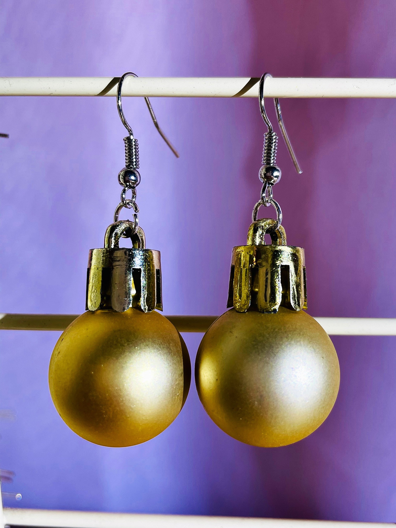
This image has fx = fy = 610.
From where the picture was taken, the earring @ (122,336) is about 8.1 cm away.
The coiled wire spring @ (270,148) lies at roughly 9.1 cm from the camera.
Relative to the camera, point (217,88) sits at a depth of 9.7 cm.
The gold bauble ornament @ (266,350) has a depth from the camera of 8.0 cm.
From the viewpoint of this photo, the gold ornament cap @ (267,272) is 8.5 cm away.
The distance from the coiled wire spring @ (270,148) to the gold ornament cap @ (267,272) is 2.0 cm.
The silver jump ring @ (134,217) sits 9.1 cm from the camera.
